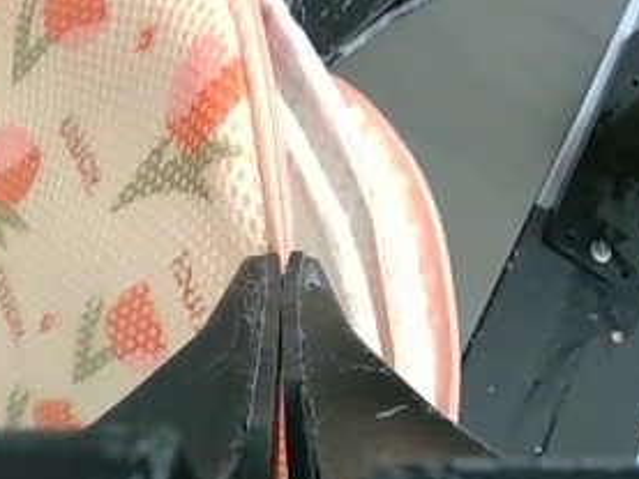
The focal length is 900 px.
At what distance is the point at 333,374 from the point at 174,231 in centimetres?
9.2

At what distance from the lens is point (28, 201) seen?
0.222 meters

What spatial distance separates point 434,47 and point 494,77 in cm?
4.5

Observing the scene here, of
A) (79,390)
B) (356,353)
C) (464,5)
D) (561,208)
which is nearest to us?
(356,353)

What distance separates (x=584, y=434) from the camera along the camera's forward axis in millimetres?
517

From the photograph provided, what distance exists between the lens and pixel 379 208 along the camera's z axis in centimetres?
17.1

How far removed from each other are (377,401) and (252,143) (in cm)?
8.5

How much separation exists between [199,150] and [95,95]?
0.130 feet

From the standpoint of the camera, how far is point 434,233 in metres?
0.180

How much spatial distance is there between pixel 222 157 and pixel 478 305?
1.247 feet

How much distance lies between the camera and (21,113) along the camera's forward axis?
22.1cm

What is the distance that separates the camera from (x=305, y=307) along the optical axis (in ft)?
0.390

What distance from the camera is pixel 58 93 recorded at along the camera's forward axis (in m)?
0.208

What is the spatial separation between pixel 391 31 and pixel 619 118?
0.154 meters

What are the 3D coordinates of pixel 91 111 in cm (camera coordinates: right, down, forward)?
(-5.2, -2.9, 20.0)

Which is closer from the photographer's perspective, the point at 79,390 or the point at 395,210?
the point at 395,210

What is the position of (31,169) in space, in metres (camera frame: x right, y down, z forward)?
(-0.072, -0.017, 0.220)

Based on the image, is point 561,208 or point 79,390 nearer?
point 79,390

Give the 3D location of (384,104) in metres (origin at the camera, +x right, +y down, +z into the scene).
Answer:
(0.039, -0.083, 0.552)

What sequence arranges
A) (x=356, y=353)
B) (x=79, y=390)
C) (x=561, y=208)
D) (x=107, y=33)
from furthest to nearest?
(x=561, y=208)
(x=79, y=390)
(x=107, y=33)
(x=356, y=353)

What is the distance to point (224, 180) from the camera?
6.63 inches

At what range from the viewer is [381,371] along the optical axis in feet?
0.319

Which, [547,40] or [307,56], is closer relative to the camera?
[307,56]
